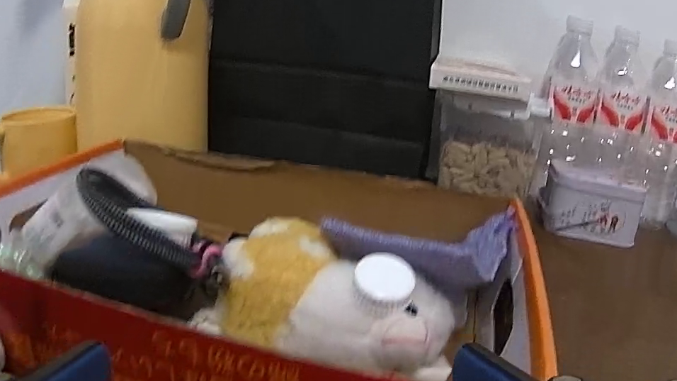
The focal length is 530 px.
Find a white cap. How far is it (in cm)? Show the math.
Location: (384, 279)
Edge pixels: (361, 259), (405, 303)
Span in the image = sqrt((405 - 361)**2 + (303 - 259)**2) = 62 px
True span ~ 2.9 cm
Distance from the camera = focal length * true span / span in the image = 530 * 2.9 / 62 = 24.8 cm
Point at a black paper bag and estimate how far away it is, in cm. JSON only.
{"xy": [326, 29], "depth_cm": 53.1}
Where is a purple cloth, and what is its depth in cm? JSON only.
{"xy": [411, 253], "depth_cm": 25.0}
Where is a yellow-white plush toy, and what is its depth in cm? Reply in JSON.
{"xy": [319, 292], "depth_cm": 24.3}
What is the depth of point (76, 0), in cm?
54.5
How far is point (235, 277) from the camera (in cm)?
25.0
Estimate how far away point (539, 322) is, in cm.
19.6
